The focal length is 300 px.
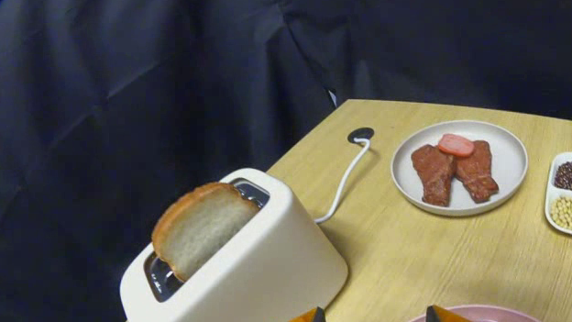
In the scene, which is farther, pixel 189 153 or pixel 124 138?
pixel 189 153

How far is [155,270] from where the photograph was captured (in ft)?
0.876

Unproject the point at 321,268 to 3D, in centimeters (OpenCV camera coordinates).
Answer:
(3.1, 12.4, 28.7)

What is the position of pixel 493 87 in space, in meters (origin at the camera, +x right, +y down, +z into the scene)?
(0.472, -0.218, 0.572)

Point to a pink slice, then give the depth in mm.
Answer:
[456,145], 400 mm

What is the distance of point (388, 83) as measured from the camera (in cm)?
91.1

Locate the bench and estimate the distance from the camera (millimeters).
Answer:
(512, 269), 237 millimeters

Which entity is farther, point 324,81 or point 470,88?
point 324,81

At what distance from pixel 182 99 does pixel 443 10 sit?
2.556ft

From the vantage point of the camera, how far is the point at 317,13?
0.892 meters

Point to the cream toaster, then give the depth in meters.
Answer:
(256,273), 0.236 meters

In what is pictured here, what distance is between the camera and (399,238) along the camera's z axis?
353mm

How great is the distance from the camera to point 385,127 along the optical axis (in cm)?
60.7

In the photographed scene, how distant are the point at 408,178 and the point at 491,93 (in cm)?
40.8

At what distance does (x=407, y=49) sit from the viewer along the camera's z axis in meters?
0.733

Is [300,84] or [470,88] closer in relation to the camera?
[470,88]

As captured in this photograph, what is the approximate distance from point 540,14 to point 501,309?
586 millimetres

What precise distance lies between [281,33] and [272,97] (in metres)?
0.259

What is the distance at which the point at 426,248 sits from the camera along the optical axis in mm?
321

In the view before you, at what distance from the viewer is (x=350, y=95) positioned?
1.058 metres

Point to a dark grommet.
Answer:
[360, 135]
